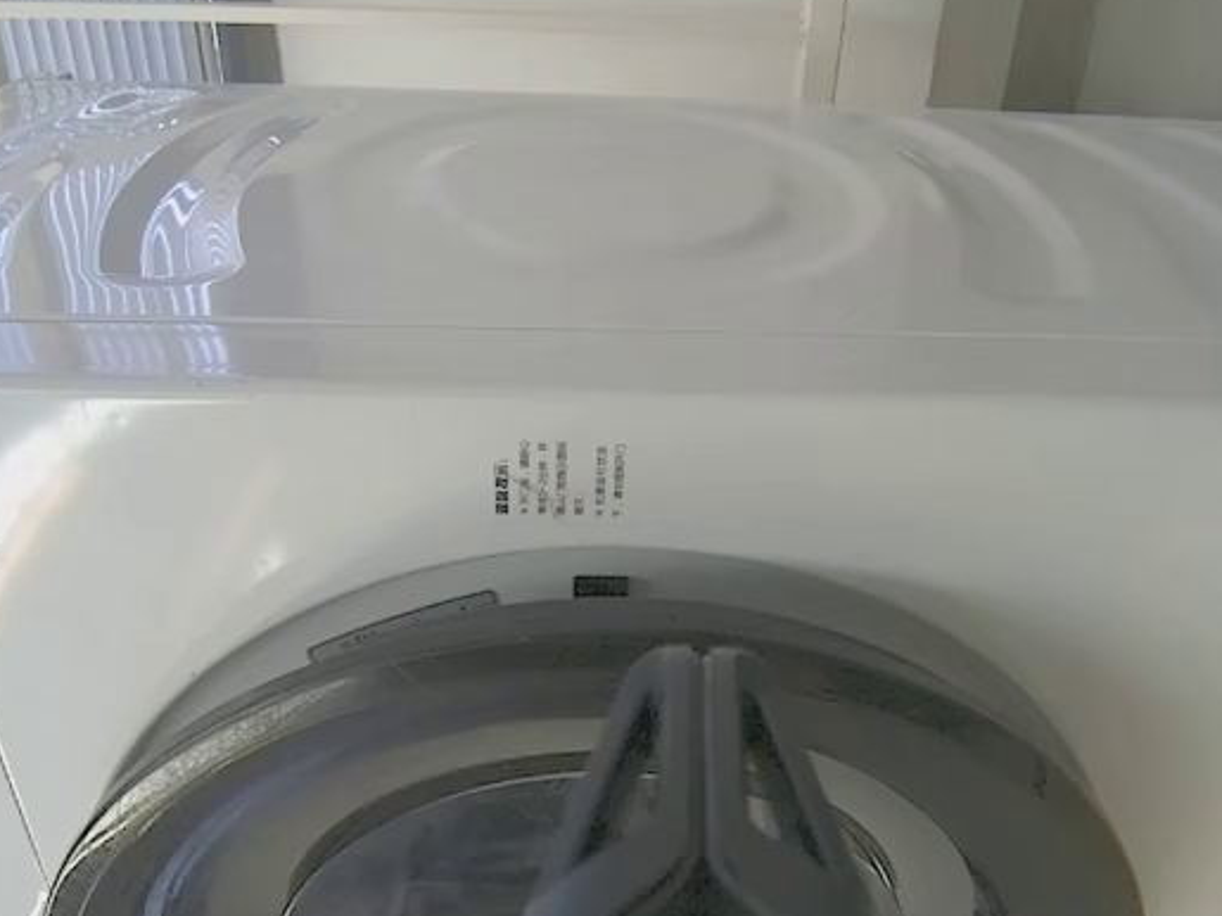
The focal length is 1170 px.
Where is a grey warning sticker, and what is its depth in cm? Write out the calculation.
Pixel: (556, 480)
Edge pixels: (492, 478), (627, 478)
Apparent span = 627 - 492 = 135 px
Real span ≈ 4.4 cm
Depth = focal length · real span / apparent span = 1170 · 4.4 / 135 = 38.1 cm
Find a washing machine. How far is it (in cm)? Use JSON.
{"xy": [186, 456], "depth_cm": 37.8}
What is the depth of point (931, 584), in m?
0.413
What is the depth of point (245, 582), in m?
0.404
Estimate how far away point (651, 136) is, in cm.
61.2
